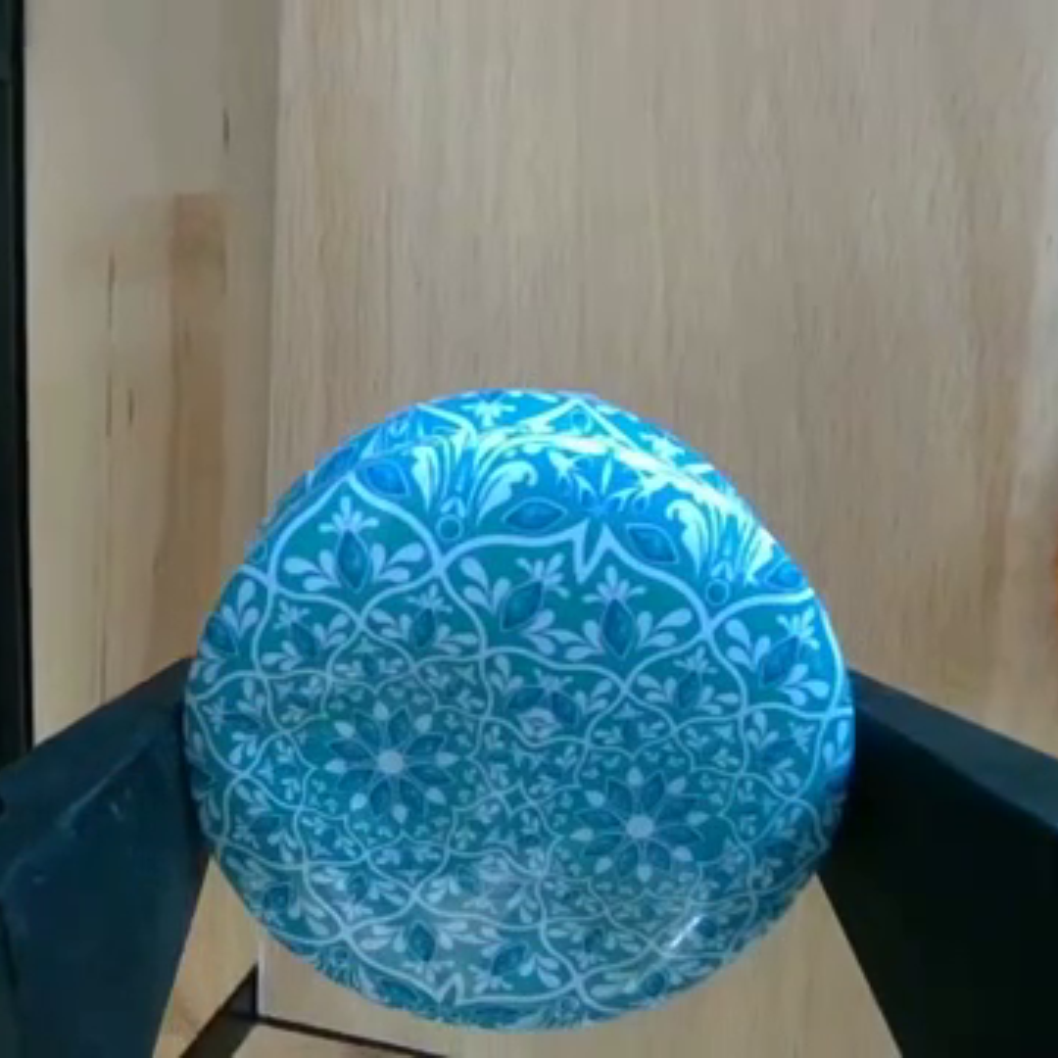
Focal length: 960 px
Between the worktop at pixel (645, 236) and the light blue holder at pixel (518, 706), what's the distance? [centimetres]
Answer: 8.2
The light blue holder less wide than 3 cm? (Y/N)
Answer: N
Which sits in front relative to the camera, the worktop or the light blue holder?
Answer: light blue holder
